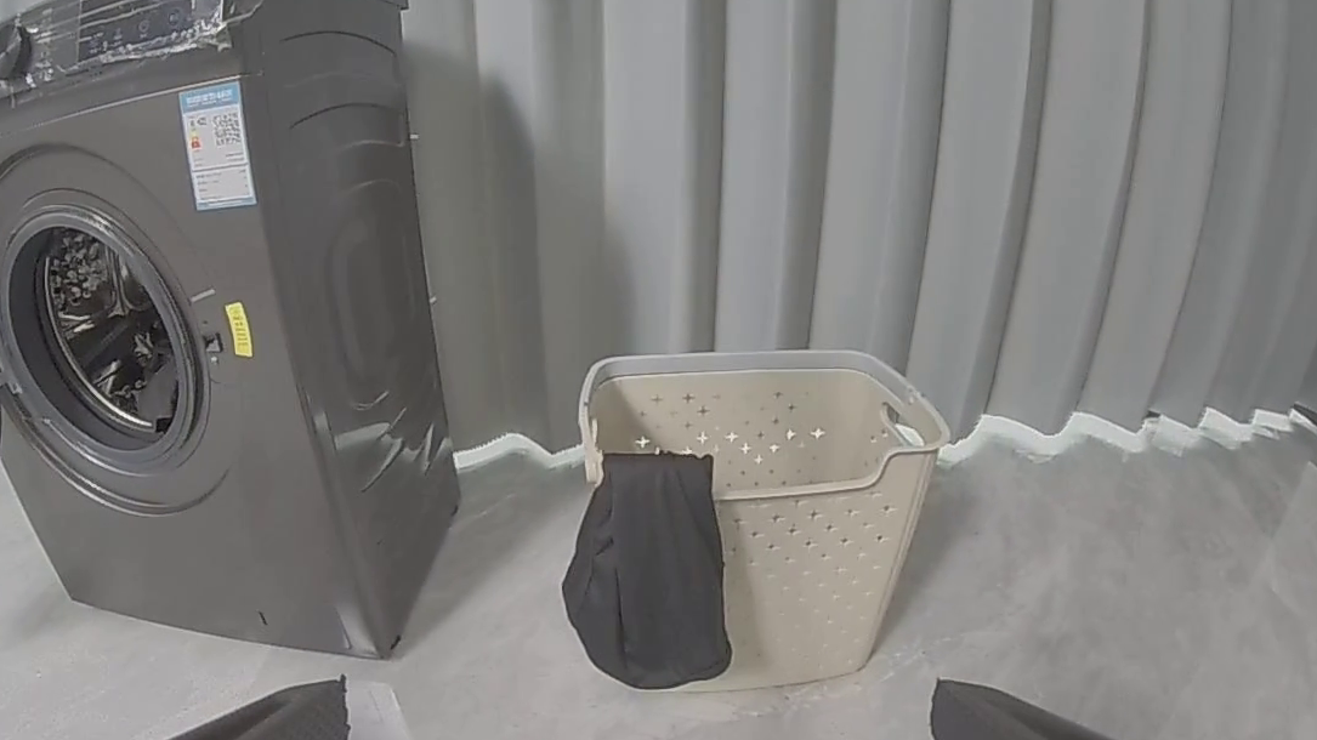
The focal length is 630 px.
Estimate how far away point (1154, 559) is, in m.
0.861
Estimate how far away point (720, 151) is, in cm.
104.9
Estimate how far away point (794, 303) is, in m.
1.122
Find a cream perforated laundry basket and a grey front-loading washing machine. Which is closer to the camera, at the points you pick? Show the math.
Cream perforated laundry basket: pixel (822, 447), depth ~ 85.2 cm
Grey front-loading washing machine: pixel (158, 169), depth ~ 49.6 cm
Compare the depths: 49.6 < 85.2
Answer: grey front-loading washing machine
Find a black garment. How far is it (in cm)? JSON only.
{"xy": [643, 576], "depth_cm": 57.2}
